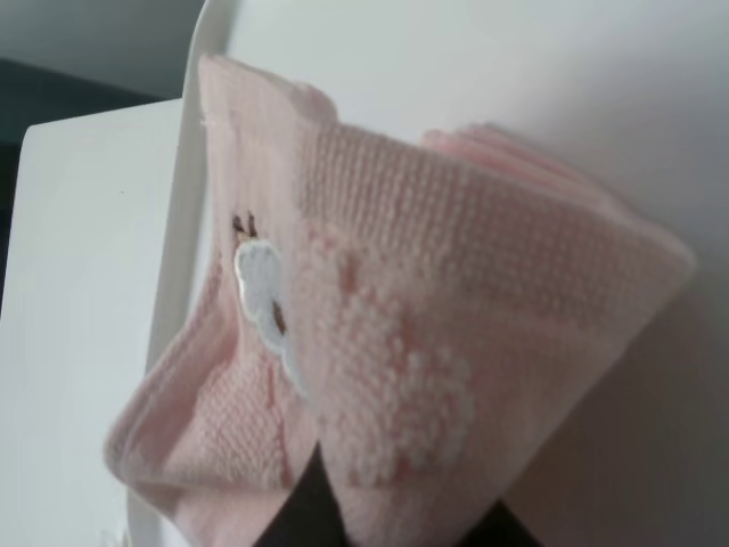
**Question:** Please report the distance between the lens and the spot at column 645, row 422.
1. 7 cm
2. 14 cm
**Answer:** 2

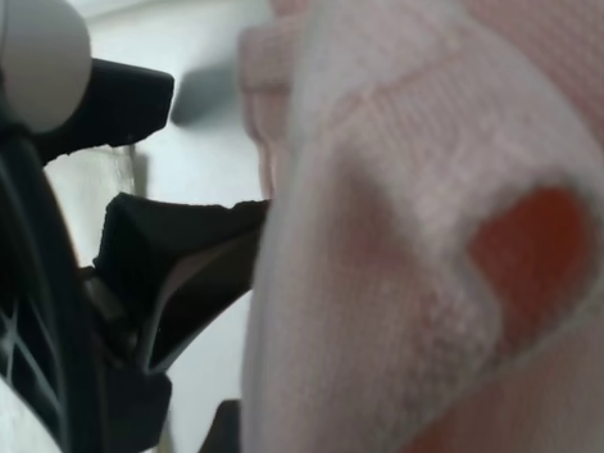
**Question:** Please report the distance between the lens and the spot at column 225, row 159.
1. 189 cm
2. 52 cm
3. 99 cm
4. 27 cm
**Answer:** 4

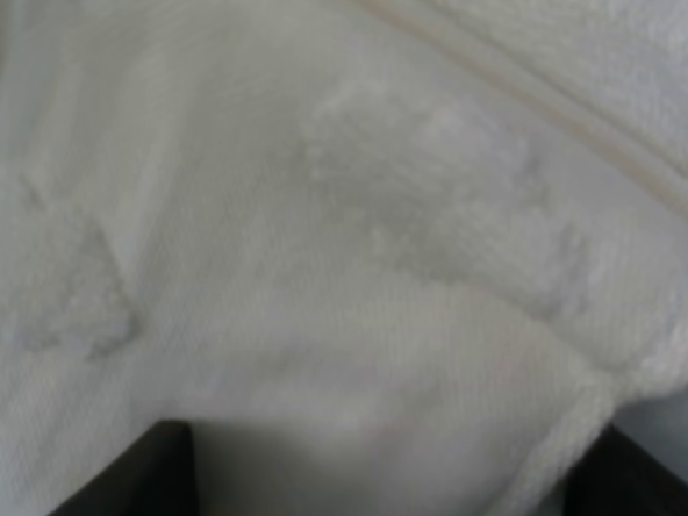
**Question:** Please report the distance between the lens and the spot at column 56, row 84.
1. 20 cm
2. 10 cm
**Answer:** 2

